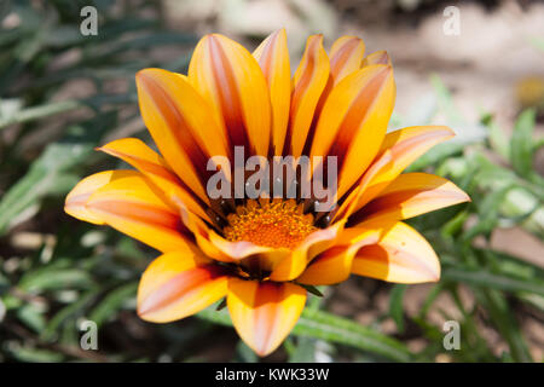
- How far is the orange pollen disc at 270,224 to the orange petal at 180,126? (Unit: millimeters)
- approximately 33mm
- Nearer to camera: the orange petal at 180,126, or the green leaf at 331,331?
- the orange petal
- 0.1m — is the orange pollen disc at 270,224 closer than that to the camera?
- no
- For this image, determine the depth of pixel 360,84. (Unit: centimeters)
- approximately 16.0cm
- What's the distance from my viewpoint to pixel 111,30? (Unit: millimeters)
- approximately 261mm
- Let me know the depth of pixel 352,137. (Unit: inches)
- approximately 6.4in
